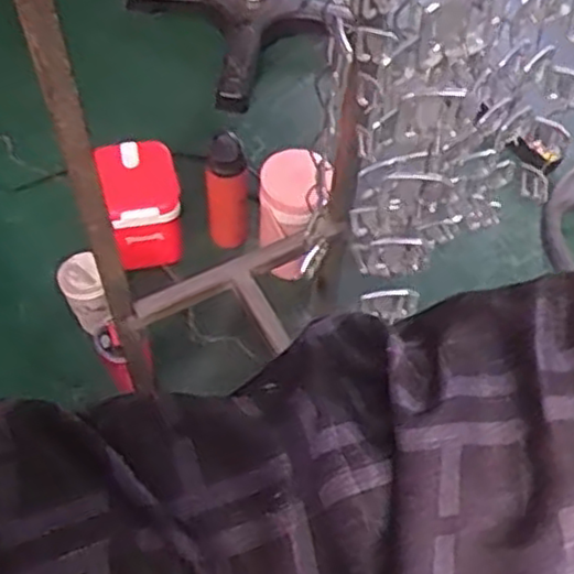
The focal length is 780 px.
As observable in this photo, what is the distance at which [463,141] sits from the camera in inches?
22.50

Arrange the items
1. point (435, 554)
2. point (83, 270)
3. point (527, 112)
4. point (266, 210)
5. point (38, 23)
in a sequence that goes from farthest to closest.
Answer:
point (266, 210), point (83, 270), point (38, 23), point (527, 112), point (435, 554)

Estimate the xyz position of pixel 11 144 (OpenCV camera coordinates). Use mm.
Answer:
(-641, -331, 1891)

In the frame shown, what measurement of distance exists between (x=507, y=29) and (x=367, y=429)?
35.6 cm

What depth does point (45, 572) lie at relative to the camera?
0.190 m

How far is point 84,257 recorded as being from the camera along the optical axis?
4.607 feet

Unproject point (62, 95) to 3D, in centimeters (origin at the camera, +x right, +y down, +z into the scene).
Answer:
(-20.7, -17.7, 74.8)

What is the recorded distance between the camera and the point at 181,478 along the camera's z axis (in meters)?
0.208

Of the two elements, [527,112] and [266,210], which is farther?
[266,210]

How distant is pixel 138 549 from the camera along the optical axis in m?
0.194

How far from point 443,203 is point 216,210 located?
1.028 meters

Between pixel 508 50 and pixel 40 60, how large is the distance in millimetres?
417

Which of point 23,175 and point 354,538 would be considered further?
point 23,175

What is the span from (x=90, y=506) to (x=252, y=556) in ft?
0.141

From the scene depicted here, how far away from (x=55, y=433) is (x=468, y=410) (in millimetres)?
111

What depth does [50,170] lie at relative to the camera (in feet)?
5.698

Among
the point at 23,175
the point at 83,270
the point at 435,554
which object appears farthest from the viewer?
the point at 23,175

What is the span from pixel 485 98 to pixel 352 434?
38.6 cm

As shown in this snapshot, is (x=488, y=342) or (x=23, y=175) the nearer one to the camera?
(x=488, y=342)

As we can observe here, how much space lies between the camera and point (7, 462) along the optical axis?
209mm

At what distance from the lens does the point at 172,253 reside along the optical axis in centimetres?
162.1

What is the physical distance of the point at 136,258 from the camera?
1.601 meters

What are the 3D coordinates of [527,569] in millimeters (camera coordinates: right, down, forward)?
(59, 70, 188)
